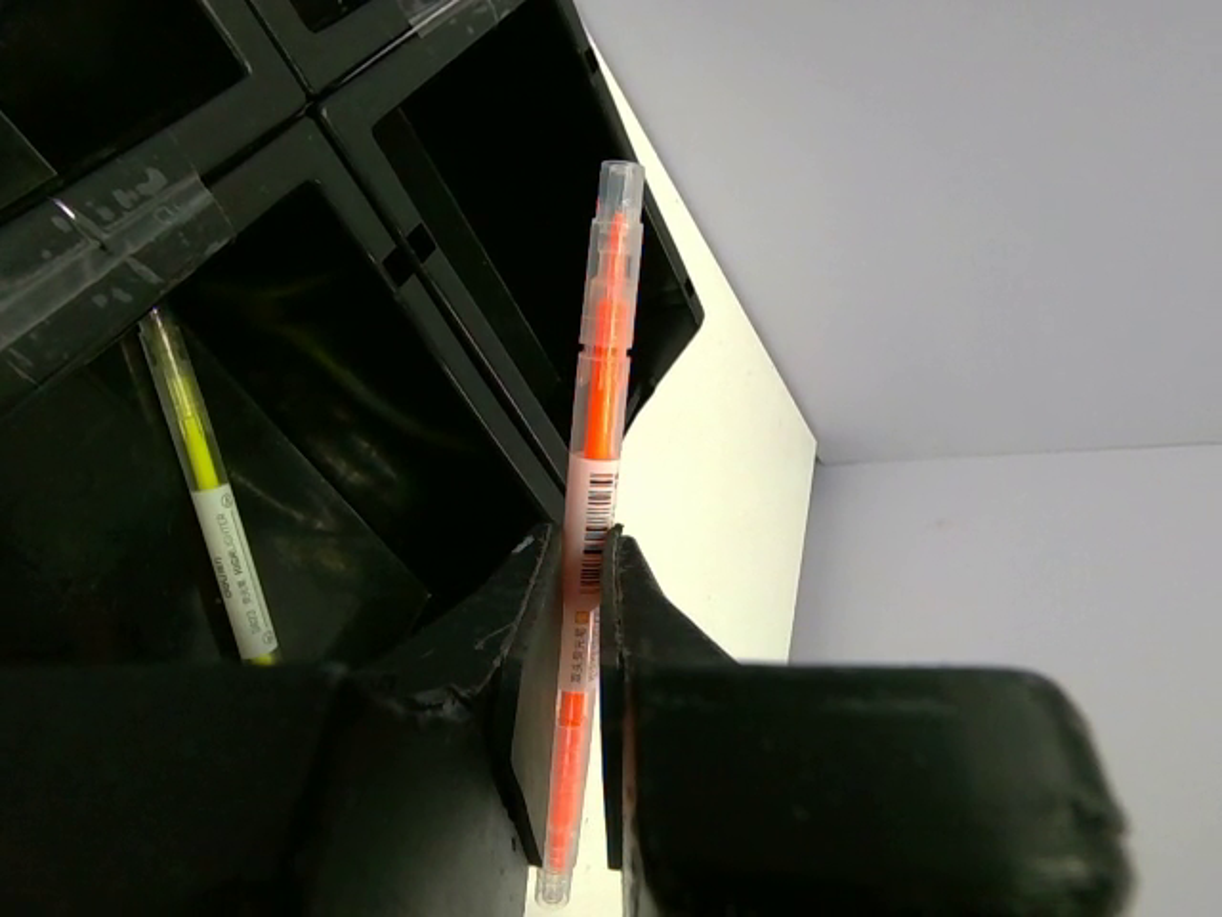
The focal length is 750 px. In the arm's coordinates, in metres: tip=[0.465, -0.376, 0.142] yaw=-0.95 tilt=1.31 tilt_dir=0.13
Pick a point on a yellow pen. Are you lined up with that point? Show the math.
Yellow pen: pixel (163, 342)
Where the gripper would land if lowered vertically: (241, 551)
Offset right in the picture ≈ -0.024 m
Offset up in the picture ≈ 0.052 m
Picture right, in the arm's axes = (cos(yaw), sin(yaw)) = (cos(-0.95), sin(-0.95)) = (0.582, -0.813)
Picture up, in the arm's axes = (-sin(yaw), cos(yaw)) = (0.813, 0.582)
Move = offset right × picture right + offset up × picture up = -0.024 × (0.582, -0.813) + 0.052 × (0.813, 0.582) = (0.028, 0.050) m
Target = tip + move = (0.465, -0.376) + (0.028, 0.050) = (0.493, -0.326) m
Distance to move = √(0.028² + 0.050²) = 0.057 m
Lined up (within 0.02 m)? 0.057 ≥ 0.02, so no
